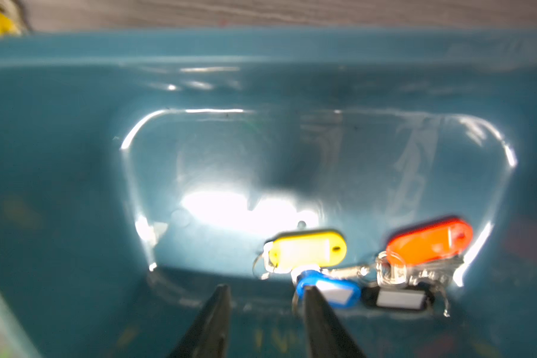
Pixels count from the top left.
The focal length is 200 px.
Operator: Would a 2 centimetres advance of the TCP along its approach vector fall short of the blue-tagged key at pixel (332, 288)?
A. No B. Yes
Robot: B
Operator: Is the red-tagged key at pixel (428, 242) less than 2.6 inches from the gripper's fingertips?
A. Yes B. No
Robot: B
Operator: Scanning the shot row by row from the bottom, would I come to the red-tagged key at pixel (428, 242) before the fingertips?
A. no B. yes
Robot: A
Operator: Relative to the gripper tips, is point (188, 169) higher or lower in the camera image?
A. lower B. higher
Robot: B
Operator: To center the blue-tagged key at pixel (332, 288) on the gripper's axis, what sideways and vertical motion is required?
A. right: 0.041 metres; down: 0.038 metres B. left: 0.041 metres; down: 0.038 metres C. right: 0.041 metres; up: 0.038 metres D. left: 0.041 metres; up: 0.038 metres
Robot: A
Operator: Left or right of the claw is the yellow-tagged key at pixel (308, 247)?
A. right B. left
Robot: A
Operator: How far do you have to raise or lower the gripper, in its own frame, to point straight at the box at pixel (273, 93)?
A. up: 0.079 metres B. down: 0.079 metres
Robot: A
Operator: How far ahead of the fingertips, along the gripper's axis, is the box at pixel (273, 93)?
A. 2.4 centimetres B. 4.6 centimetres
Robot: B
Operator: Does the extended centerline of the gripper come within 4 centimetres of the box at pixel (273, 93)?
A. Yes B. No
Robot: B
